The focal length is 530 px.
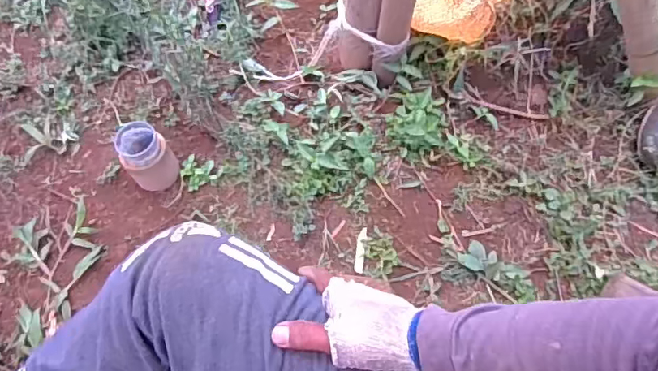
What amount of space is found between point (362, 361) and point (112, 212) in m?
0.581

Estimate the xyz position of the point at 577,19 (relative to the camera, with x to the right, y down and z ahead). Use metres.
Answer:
(0.416, -0.279, 0.899)

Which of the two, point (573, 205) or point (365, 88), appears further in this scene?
point (365, 88)

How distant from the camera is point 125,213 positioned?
884 millimetres

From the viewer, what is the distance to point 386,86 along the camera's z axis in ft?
3.106

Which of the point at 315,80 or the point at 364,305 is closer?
the point at 364,305

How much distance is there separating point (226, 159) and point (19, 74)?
476 mm

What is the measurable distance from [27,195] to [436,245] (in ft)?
2.282

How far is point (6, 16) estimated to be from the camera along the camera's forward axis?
1071 mm

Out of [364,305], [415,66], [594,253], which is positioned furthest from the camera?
[415,66]

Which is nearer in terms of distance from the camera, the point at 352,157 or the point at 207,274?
the point at 207,274

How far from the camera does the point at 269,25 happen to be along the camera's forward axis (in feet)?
3.262

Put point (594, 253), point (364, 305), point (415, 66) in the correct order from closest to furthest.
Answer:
point (364, 305)
point (594, 253)
point (415, 66)

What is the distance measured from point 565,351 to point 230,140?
2.167ft

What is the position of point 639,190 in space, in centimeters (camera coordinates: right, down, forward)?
(49.5, 0.7, 87.0)

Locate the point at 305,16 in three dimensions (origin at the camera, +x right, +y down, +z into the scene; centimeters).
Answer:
(-4.6, -32.7, 101.8)

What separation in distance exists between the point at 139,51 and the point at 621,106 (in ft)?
2.846

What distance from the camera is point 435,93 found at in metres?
0.942

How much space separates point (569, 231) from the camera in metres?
0.830

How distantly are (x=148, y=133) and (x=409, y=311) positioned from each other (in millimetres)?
561

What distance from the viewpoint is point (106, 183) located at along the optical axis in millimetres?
909

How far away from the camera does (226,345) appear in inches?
19.47

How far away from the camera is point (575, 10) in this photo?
2.917ft
